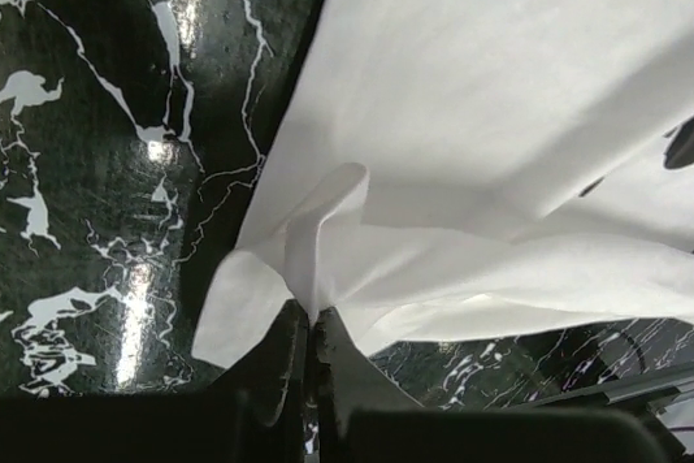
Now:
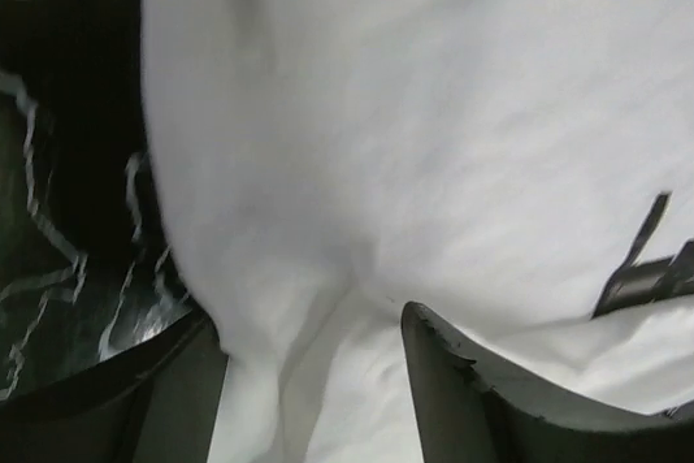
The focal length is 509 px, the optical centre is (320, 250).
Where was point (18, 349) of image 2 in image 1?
[203, 224]
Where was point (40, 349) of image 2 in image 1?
[217, 226]
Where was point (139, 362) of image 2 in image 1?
on the gripper
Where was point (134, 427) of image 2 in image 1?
on the gripper
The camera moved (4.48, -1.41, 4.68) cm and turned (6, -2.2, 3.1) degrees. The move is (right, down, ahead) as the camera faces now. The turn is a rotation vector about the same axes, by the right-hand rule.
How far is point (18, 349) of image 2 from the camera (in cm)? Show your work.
In image 1: (203, 224)
Lens distortion: small
With the camera's turn undone = (203, 224) rotated by (-6, 2.2, -3.1) degrees = (224, 283)
Shift in x = 224 - 18 = 206 px
Pixels from centre = 224 - 320 = -96 px
Depth = (focal length * move right - pixels from centre * move ahead) / shift = (509 * 4.48 - (-96) * 4.68) / 206 = (2280.32 - (-449.28)) / 206 = 2729.6 / 206 = 13.3 cm
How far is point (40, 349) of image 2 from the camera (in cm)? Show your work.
In image 1: (217, 226)
Lens distortion: small
With the camera's turn undone = (217, 226) rotated by (-6, 2.2, -3.1) degrees = (237, 284)
Shift in x = 237 - 40 = 197 px
Pixels from centre = 237 - 320 = -83 px
Depth = (focal length * move right - pixels from centre * move ahead) / shift = (509 * 4.48 - (-83) * 4.68) / 197 = (2280.32 - (-388.44)) / 197 = 2668.76 / 197 = 13.5 cm
